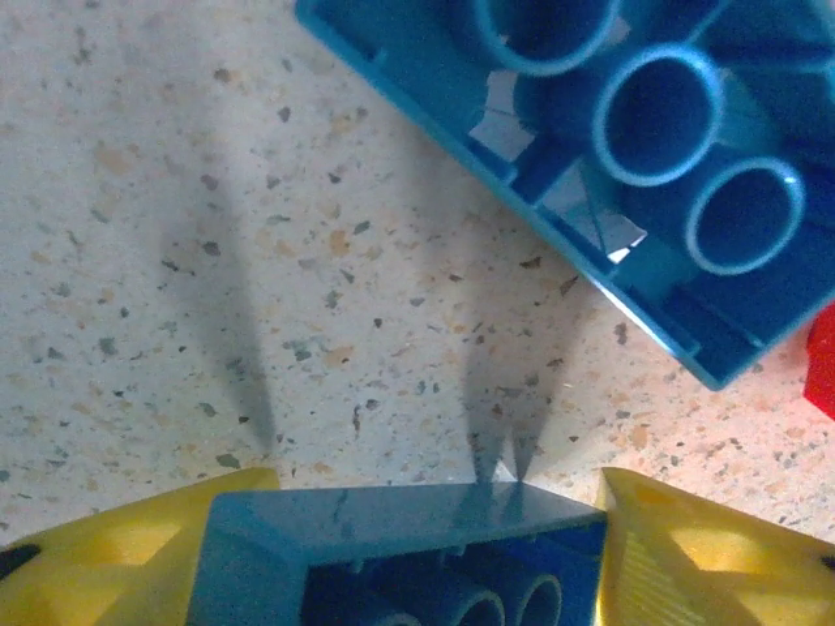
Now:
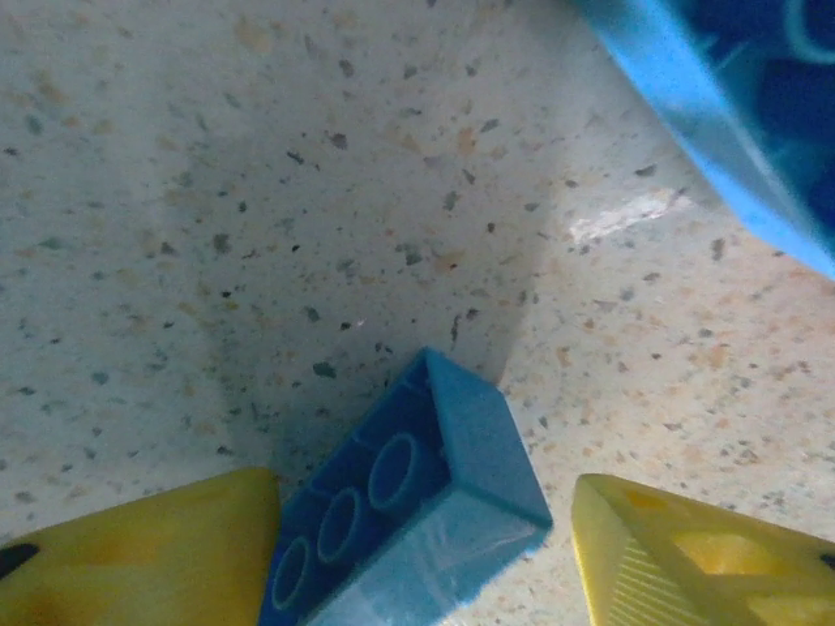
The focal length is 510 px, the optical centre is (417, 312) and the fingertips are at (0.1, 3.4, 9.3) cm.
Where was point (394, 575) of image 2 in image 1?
out of view
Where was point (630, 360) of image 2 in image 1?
[546, 443]
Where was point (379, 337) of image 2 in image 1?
[279, 428]
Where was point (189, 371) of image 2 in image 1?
[91, 466]
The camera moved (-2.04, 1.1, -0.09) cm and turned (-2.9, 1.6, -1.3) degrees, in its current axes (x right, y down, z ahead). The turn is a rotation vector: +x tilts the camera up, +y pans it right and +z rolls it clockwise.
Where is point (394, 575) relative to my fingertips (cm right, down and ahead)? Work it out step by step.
In image 1: out of view, so can't triangulate
Estimated depth ~ 7.7 cm
Right of the camera = (x - centre x) * depth / focal length = (394 - 417) * 7.7 / 510 = -0.3 cm
Down from the camera = (y - centre y) * depth / focal length = (575 - 312) * 7.7 / 510 = 4.0 cm
From the fingertips = (right, down, depth) - fingertips = (-0.3, 4.0, 7.7) - (0.1, 3.4, 9.3) = (-0.4, 0.6, -1.6) cm
Between the fingers? yes
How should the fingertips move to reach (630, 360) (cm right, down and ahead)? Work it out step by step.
In image 1: (546, 443)
Lens distortion: small
Corrected for the turn = (546, 443) rotated by (2.9, -1.6, 1.3) degrees = (527, 418)
Shift in x = 527 - 630 = -103 px
Pixels from centre = 527 - 417 = 110 px
Depth = (focal length * move right - pixels from centre * move ahead) / shift = (510 * (-2.04) - 110 * (-0.09)) / (-103) = (-1040.4 - (-9.9)) / (-103) = -1030.5 / (-103) = 10.0 cm
Right of the camera = (x - centre x) * depth / focal length = (630 - 417) * 10.0 / 510 = 4.2 cm
Down from the camera = (y - centre y) * depth / focal length = (360 - 312) * 10.0 / 510 = 0.9 cm
From the fingertips = (right, down, depth) - fingertips = (4.2, 0.9, 10.0) - (0.1, 3.4, 9.3) = (4.1, -2.5, 0.7) cm
Between the fingers? no
